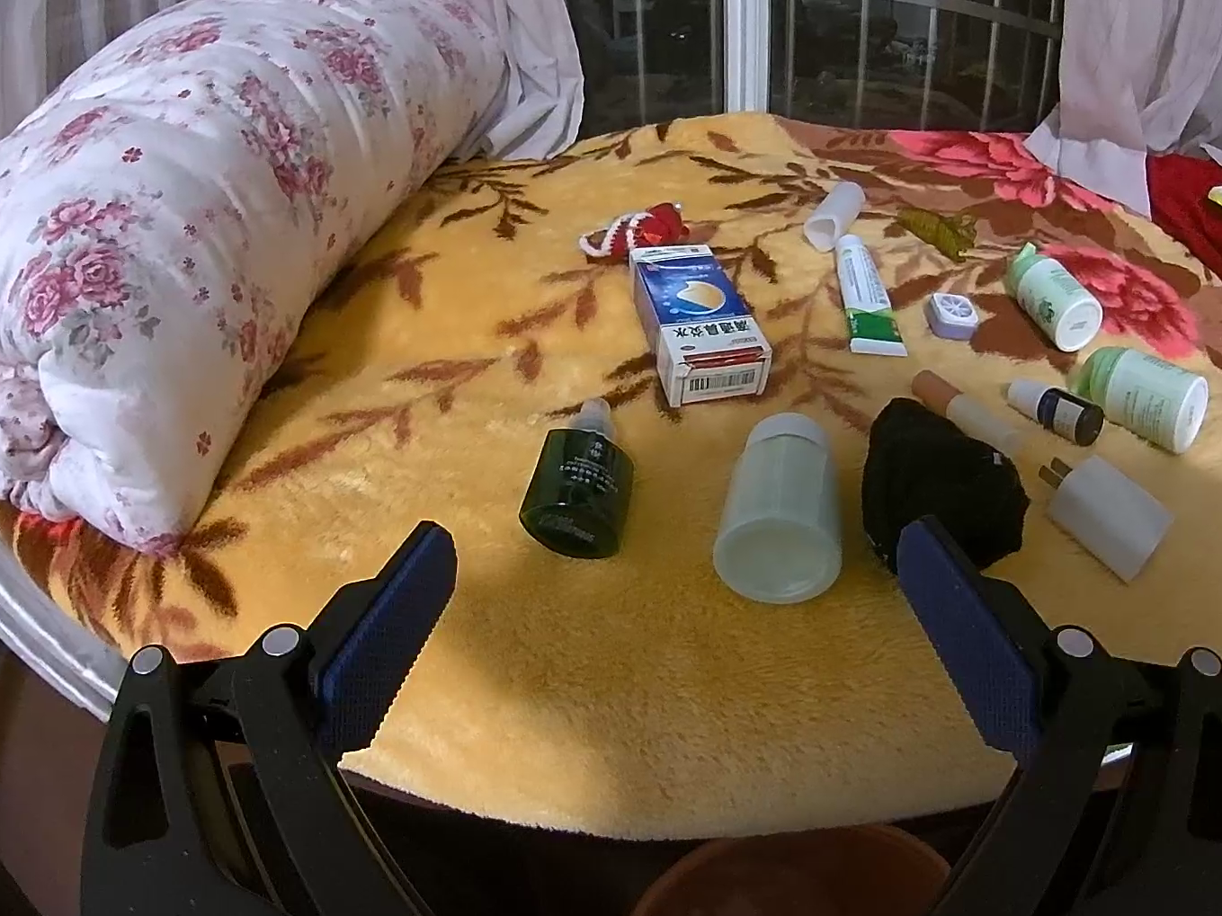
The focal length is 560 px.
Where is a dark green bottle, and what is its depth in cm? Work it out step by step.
Pixel: (579, 484)
Edges: (535, 467), (632, 489)
Span in the image = √((632 - 535)² + (489 - 467)²) = 99 px
Actual span ≈ 3.6 cm
Distance from the camera = focal length · actual span / span in the image = 560 · 3.6 / 99 = 20.4 cm
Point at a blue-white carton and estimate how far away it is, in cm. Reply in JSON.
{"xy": [700, 333], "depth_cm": 27.5}
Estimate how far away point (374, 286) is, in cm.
37.5
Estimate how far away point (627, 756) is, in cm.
14.1
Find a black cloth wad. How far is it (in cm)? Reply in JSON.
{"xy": [941, 484], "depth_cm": 15.2}
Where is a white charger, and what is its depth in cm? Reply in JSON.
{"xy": [1106, 514], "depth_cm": 16.2}
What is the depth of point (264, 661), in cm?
5.6
